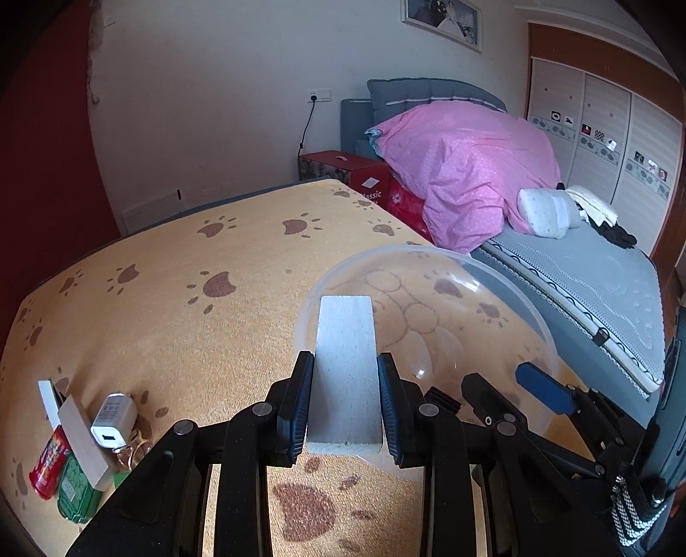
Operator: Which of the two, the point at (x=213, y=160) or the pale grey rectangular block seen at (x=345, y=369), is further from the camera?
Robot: the point at (x=213, y=160)
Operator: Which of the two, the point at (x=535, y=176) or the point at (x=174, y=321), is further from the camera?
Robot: the point at (x=535, y=176)
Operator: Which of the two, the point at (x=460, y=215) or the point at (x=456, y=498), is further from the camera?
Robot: the point at (x=460, y=215)
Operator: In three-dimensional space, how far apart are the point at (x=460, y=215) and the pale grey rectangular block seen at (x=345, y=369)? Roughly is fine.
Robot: 112 cm
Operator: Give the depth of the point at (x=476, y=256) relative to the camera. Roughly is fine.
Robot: 106 cm
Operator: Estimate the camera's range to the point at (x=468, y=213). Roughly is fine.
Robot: 100 cm
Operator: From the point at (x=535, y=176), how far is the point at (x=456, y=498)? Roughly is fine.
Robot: 159 cm
